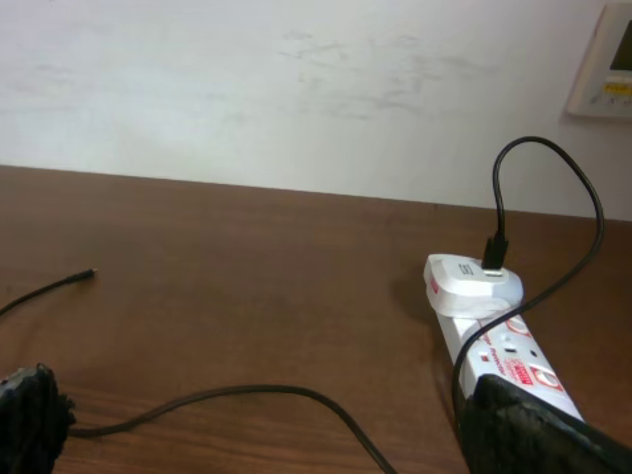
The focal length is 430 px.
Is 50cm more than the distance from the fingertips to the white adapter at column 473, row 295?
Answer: yes
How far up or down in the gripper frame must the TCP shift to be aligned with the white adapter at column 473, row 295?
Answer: 11.5cm down
